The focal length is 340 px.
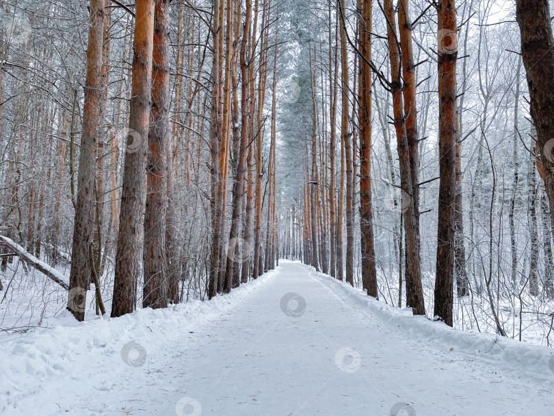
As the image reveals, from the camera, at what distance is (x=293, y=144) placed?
28.7 metres

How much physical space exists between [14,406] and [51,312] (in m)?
5.39

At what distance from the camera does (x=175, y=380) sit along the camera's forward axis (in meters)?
3.15

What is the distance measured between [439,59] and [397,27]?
9873 millimetres

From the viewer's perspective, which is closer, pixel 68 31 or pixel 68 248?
pixel 68 31

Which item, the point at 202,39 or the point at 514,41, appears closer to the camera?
the point at 514,41

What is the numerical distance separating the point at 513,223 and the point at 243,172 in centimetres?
784

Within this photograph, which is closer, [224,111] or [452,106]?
[452,106]

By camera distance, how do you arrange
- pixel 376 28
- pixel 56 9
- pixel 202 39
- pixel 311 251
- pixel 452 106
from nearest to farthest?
1. pixel 452 106
2. pixel 56 9
3. pixel 376 28
4. pixel 202 39
5. pixel 311 251

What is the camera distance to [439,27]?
18.9 feet

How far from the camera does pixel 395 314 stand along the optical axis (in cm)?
605

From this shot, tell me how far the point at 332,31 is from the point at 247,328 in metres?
15.4

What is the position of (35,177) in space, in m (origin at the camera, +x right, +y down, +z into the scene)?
(-5.24, -0.66, 7.37)

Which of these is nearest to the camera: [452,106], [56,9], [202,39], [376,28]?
[452,106]

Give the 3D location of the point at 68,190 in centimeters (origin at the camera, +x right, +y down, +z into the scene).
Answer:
(-516, -43, 841)

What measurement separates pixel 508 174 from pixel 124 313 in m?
17.6

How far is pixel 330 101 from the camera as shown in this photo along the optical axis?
17391mm

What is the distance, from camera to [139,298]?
7.30m

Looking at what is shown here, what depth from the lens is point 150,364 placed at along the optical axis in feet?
11.8

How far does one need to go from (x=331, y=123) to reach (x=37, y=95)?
488 inches

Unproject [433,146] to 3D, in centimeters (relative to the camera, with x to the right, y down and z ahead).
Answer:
(845, -331, 1833)

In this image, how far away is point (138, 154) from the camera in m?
5.35

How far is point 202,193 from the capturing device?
9.76 metres
